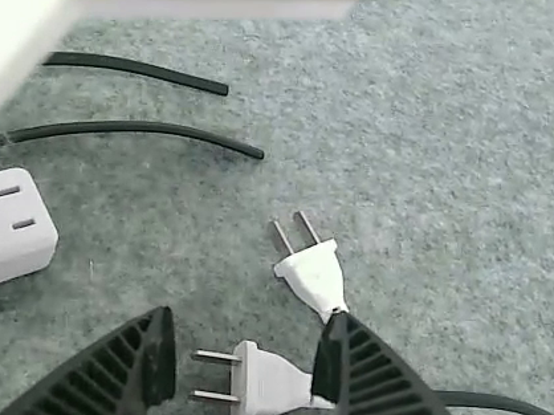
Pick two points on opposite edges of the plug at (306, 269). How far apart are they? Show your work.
True size ≈ 2.5 cm
Opposite edges: (290, 286), (335, 241)
Size in pixels = sqrt((335 - 290)^2 + (286 - 241)^2) = 64 px
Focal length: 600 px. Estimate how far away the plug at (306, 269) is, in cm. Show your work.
Distance = focal length * true size / size in pixels = 600 * 2.5 / 64 = 23.4 cm
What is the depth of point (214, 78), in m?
0.275
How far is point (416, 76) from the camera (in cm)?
32.7
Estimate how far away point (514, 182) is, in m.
0.302
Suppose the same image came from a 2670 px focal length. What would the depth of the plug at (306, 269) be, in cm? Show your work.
Distance = focal length * true size / size in pixels = 2670 * 2.5 / 64 = 104.3 cm
